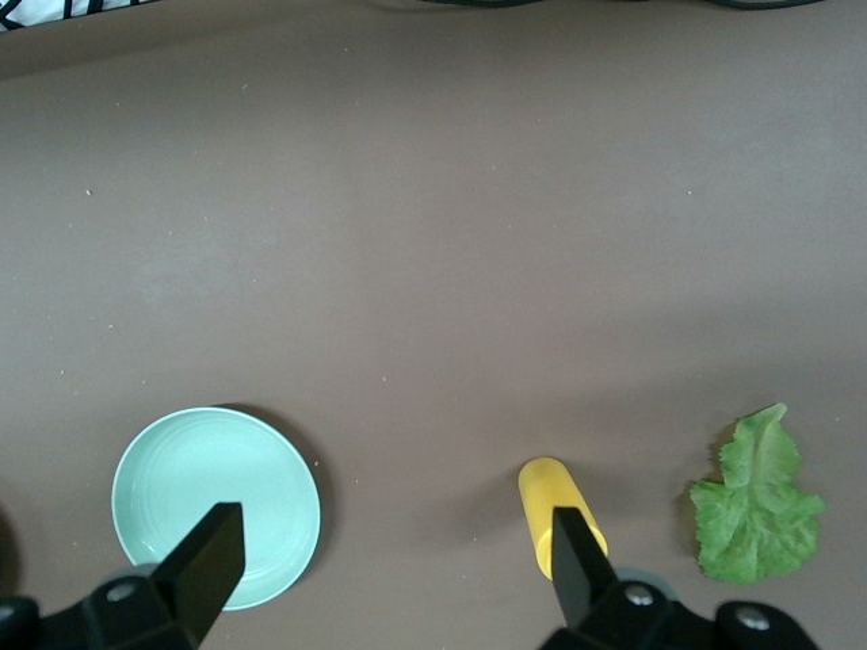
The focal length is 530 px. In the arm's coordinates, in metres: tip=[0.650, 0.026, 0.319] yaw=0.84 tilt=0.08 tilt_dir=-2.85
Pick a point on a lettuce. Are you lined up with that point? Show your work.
Lettuce: pixel (757, 504)
Spot straight below the gripper: (445, 365)
Gap right in the image: about 0.281 m
Gap up in the image: about -0.127 m
Image right, in the arm's axes = (cos(yaw), sin(yaw)) = (cos(0.84), sin(0.84)) = (0.667, 0.745)
Image up, in the arm's axes = (-sin(yaw), cos(yaw)) = (-0.745, 0.667)
Move = gap right * image right + gap up * image up = 0.281 * (0.667, 0.745) + (-0.127) * (-0.745, 0.667) = (0.282, 0.125) m
New position = tip + move = (0.650, 0.026) + (0.282, 0.125) = (0.932, 0.151) m
Length of the move = sqrt(0.282^2 + 0.125^2) = 0.308 m
Lined up (within 0.02 m)? 0.308 >= 0.02, so no
